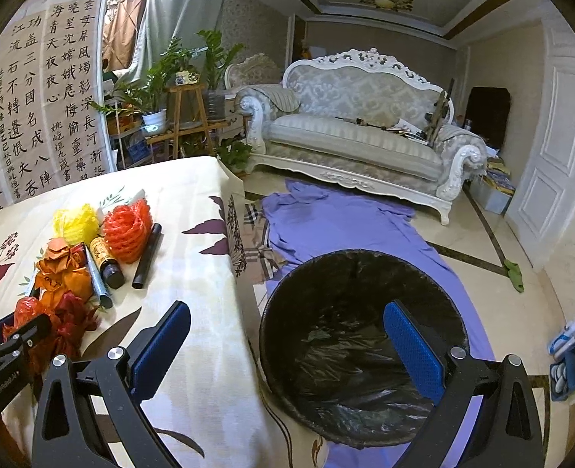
The spot at pixel (124,224) and the spot at pixel (432,325): distance (meters)? Use a full sentence.
A string stretched from the spot at pixel (124,224) to the spot at pixel (432,325) would measure 0.411 m.
Determine the distance from the spot at pixel (416,418) to the spot at pixel (197,242). [meters] Use a full sentence.
The spot at pixel (416,418) and the spot at pixel (197,242) sit about 0.302 m from each other.
Estimate how far from the lens the spot at pixel (416,110) is. [meters] Use a full sentence.
The spot at pixel (416,110) has a depth from the camera of 1.636 m.
Please report the distance between the lens and the spot at pixel (197,242). [meters] Use a full sentence.
The spot at pixel (197,242) appears at a camera distance of 0.233 m.
quick q: the spot at pixel (416,347) farther from cam than the spot at pixel (416,418)? Reply YES or NO.
NO.
If you stretched a string from the spot at pixel (416,110) straight to the spot at pixel (416,347), how long would it be (meters)? Use a full sentence.
distance from the spot at pixel (416,110) to the spot at pixel (416,347) is roughly 2.215 m
Does the spot at pixel (362,280) or the spot at pixel (124,224) sit farther from the camera? Use a full sentence.
Comparing the spot at pixel (124,224) and the spot at pixel (362,280), the more distant object is the spot at pixel (362,280).
